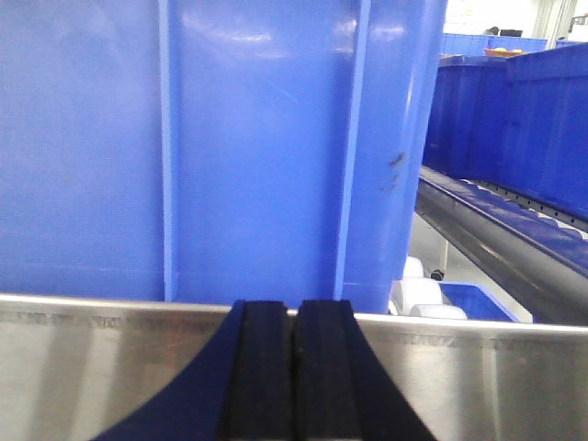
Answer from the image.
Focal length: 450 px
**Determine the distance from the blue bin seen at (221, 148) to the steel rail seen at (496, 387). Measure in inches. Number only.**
5.6

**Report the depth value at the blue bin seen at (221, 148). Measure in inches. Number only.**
7.2

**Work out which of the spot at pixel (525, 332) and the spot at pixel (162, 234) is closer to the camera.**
spot at pixel (525, 332)

